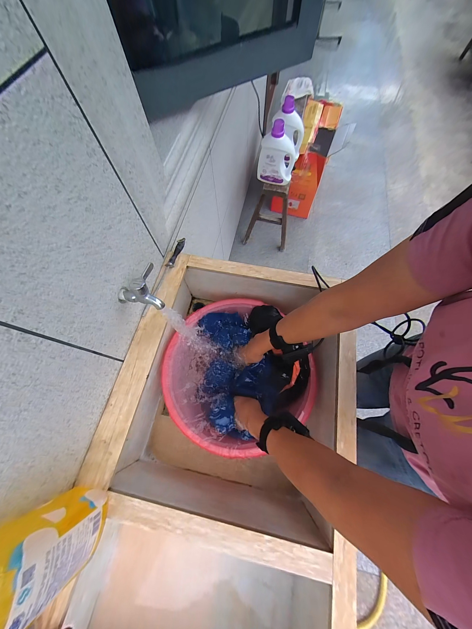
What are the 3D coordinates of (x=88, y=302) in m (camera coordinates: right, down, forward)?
(-0.255, -0.021, 0.365)

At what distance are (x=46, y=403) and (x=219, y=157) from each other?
5.105 ft

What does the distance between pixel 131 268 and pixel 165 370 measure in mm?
272

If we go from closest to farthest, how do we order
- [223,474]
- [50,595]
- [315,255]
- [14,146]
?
[14,146]
[50,595]
[223,474]
[315,255]

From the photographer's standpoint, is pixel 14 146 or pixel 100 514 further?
pixel 100 514

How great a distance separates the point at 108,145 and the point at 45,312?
0.28 meters

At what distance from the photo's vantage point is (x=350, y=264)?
4.946 ft

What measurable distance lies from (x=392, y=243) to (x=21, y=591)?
2.10 meters

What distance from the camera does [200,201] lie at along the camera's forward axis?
0.81m

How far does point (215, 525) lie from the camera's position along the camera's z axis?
1.249ft

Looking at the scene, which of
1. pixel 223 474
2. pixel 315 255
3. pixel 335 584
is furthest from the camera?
pixel 315 255

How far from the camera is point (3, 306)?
24.4 centimetres

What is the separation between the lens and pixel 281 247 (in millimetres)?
1598

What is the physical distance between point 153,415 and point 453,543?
2.032 ft

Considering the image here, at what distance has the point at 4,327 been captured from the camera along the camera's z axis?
25.0 cm

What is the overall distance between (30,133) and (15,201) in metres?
0.08

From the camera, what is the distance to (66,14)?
0.24m

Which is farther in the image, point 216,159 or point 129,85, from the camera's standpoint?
point 216,159

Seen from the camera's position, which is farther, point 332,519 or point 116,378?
point 116,378

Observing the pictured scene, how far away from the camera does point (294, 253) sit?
1.59m

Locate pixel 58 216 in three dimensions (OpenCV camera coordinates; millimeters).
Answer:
(-242, -134, 287)

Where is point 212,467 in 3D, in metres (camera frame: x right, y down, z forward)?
(-0.066, 0.425, 0.585)

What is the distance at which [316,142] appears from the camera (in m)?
1.40
